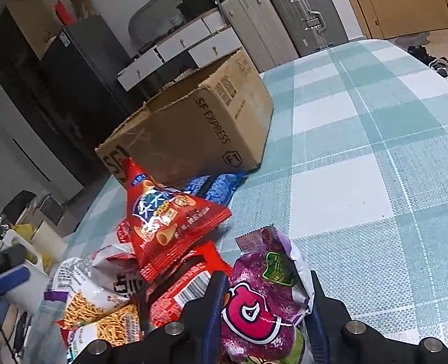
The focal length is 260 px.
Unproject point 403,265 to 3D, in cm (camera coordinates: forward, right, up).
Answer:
(12.5, 10.8, -4.9)

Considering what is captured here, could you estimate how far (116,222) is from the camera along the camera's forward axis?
394mm

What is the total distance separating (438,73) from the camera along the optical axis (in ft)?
2.685

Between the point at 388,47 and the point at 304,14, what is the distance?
1429 mm

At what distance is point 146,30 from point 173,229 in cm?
251.8

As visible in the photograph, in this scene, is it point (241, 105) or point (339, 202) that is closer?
point (339, 202)

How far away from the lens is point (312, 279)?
96mm

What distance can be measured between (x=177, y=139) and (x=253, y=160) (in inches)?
3.57

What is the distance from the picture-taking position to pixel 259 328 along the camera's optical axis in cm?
8.3

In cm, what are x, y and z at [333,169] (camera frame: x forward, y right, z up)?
(22.5, 10.0, 1.3)

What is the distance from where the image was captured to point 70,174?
10.040 feet

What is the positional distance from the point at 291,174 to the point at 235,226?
7.6 centimetres

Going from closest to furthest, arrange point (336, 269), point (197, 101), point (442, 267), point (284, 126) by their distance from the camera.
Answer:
point (442, 267) < point (336, 269) < point (197, 101) < point (284, 126)

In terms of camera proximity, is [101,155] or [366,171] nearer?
[366,171]

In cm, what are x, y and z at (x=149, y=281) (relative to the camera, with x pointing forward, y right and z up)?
(20.1, -6.5, -8.1)

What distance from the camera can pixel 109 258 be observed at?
7.10 inches

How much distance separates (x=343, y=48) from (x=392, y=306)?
57.1 cm

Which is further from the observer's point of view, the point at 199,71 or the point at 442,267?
the point at 199,71

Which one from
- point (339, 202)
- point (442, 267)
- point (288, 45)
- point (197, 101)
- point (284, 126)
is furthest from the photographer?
point (288, 45)

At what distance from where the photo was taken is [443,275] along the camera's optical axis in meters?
0.104

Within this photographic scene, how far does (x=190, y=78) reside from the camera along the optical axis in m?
0.415

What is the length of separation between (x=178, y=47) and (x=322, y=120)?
189.1cm

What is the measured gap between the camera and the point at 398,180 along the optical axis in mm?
173
